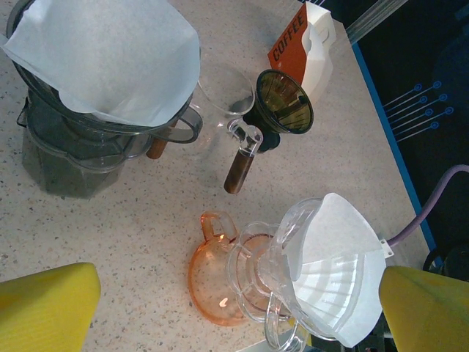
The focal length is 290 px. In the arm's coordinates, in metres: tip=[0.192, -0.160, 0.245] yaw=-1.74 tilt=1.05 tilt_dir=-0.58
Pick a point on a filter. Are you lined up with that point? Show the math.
Filter: at (340, 268)
Going straight down, the gripper lands at: (99, 298)
Error right in the picture ≈ 0.139 m
Error up in the picture ≈ 0.021 m
Picture right, in the arm's axes = (cos(yaw), sin(yaw)) = (cos(-1.74), sin(-1.74)) = (-0.168, -0.986)
Picture up, in the arm's axes = (-sin(yaw), cos(yaw)) = (0.986, -0.168)
Move = error right · picture right + error up · picture up = 0.139 · (-0.168, -0.986) + 0.021 · (0.986, -0.168) = (-0.003, -0.141) m
Target = tip + move = (0.192, -0.160) + (-0.003, -0.141) = (0.189, -0.301) m
Length of the move = √((-0.003)² + (-0.141)²) = 0.141 m
Lined up (within 0.02 m)? 0.141 ≥ 0.02, so no
